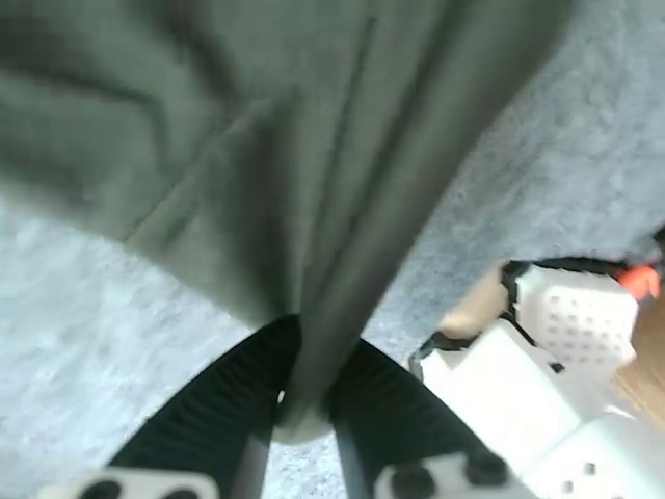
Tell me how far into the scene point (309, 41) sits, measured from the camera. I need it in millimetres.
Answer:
About 104 mm
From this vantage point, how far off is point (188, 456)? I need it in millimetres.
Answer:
About 83 mm
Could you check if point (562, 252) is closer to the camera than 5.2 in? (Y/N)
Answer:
N
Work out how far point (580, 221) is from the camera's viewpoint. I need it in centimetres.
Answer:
About 16.8 cm
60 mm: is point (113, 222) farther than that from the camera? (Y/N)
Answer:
Y
